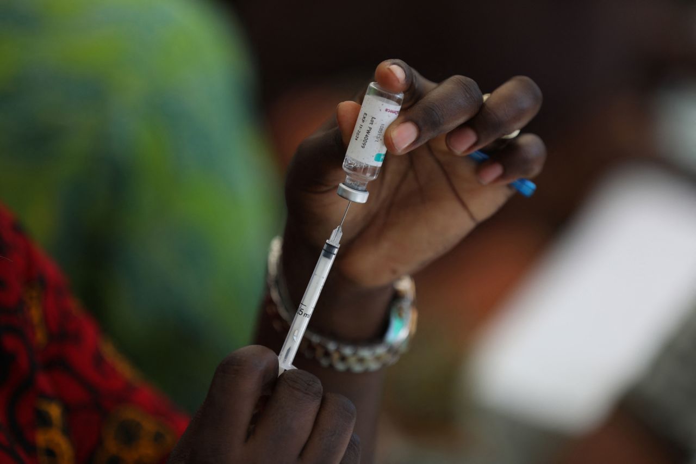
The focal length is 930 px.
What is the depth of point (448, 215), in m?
0.445
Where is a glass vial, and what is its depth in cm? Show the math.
Pixel: (370, 136)
Endpoints: (353, 188), (385, 91)
Size in pixels = √((385 − 353)² + (188 − 91)²) = 102 px
True size ≈ 4.2 cm
Distance = focal length × true size / size in pixels = 930 × 4.2 / 102 = 38.3 cm
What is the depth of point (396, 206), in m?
0.445
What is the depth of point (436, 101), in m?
0.378
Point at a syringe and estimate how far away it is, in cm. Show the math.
Pixel: (310, 299)
Endpoints: (279, 374), (348, 201)
Size in pixels = √((348 − 279)² + (374 − 201)²) = 186 px
True size ≈ 7.8 cm
Distance = focal length × true size / size in pixels = 930 × 7.8 / 186 = 39.0 cm
